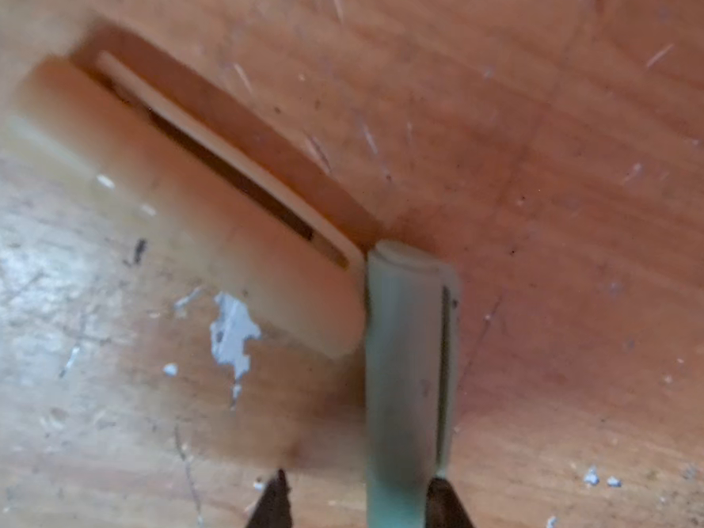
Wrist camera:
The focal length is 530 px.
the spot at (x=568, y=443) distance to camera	12.2cm.
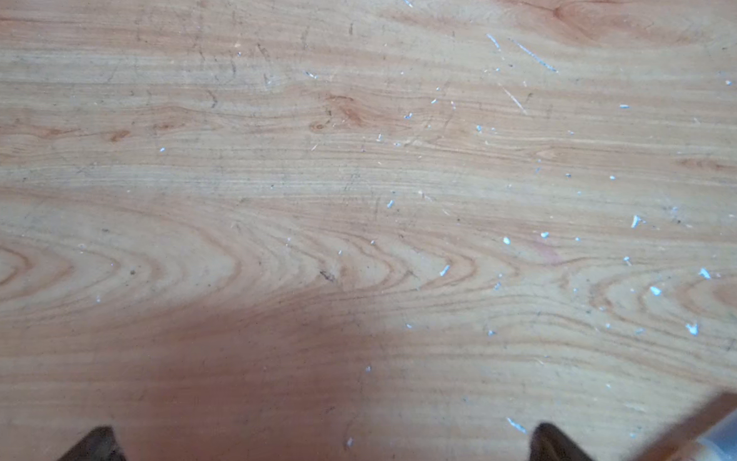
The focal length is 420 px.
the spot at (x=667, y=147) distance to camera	23.5cm.
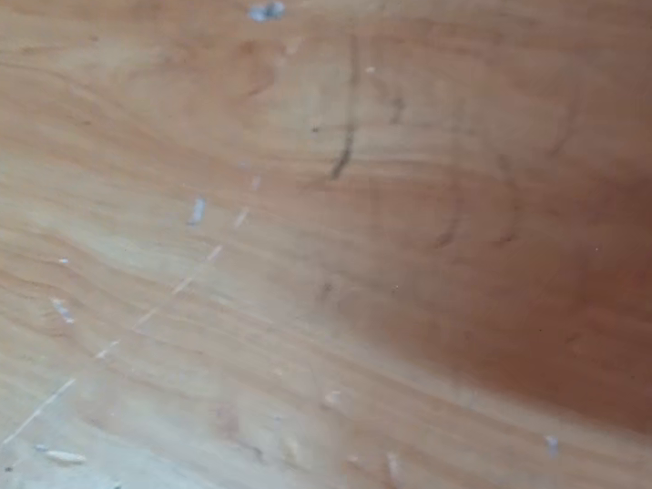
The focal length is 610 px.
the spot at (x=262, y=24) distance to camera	14.1cm.
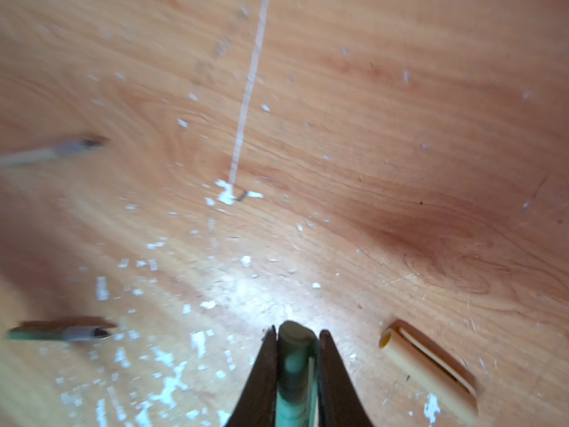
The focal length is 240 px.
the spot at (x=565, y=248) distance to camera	11.3cm.
